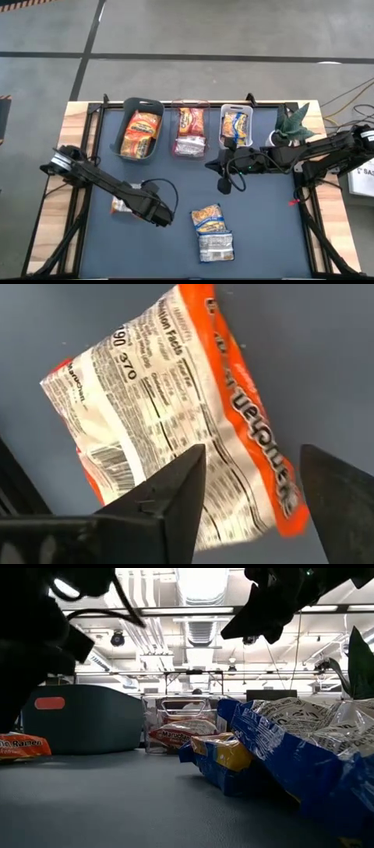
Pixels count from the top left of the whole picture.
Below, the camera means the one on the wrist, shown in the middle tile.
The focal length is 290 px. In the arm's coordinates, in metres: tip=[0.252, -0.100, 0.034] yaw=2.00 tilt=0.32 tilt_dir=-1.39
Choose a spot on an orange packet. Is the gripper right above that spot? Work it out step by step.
Orange packet: at (176, 412)
Spot straight below the gripper: (258, 447)
Gap right in the image ≈ -0.035 m
Gap up in the image ≈ 0.013 m
Image right, in the arm's axes = (cos(yaw), sin(yaw)) = (cos(2.00), sin(2.00)) = (-0.416, 0.909)
Image up, in the arm's axes = (-sin(yaw), cos(yaw)) = (-0.909, -0.416)
Move = gap right × image right + gap up × image up = -0.035 × (-0.416, 0.909) + 0.013 × (-0.909, -0.416) = (0.003, -0.037) m
Target = tip + move = (0.252, -0.100) + (0.003, -0.037) = (0.255, -0.137) m
Length of the move = √(0.003² + (-0.037)²) = 0.037 m
Lined up (within 0.02 m)? 0.037 ≥ 0.02, so no
